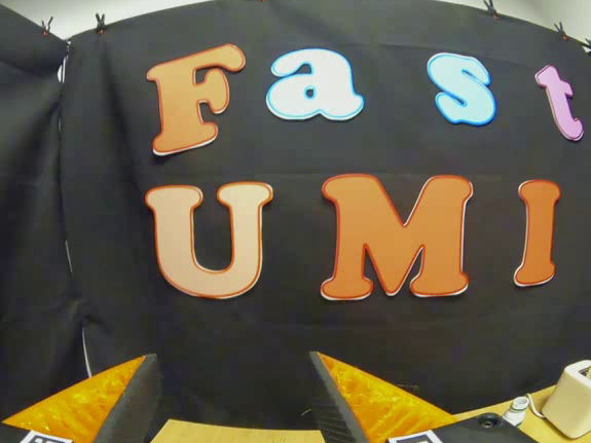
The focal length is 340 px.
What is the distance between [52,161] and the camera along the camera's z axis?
768 mm

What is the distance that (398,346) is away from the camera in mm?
701

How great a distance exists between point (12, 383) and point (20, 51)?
1095 millimetres

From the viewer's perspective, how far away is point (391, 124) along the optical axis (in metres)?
0.743

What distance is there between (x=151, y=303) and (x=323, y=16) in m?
1.061

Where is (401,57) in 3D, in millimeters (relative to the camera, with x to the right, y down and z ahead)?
(311, -497, 760)

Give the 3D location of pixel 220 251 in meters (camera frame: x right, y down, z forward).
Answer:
(-0.180, 0.082, 0.773)

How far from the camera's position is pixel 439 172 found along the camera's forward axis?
0.724 metres

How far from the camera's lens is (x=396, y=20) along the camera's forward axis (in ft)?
2.537

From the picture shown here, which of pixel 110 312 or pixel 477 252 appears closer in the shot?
pixel 477 252

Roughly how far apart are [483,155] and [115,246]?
1.032m

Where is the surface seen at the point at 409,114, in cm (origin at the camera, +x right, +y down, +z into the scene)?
(29.2, -29.3, 74.2)

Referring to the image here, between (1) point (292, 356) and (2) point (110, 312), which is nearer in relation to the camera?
(1) point (292, 356)

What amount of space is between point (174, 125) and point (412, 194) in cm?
63.7

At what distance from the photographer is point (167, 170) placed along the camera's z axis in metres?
0.800

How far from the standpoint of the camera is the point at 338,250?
73.3 centimetres

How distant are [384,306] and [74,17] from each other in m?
1.531

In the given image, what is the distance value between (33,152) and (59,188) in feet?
0.509

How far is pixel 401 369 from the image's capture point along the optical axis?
2.283 feet

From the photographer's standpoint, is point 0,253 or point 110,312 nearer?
point 0,253

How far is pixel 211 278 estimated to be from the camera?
2.567ft
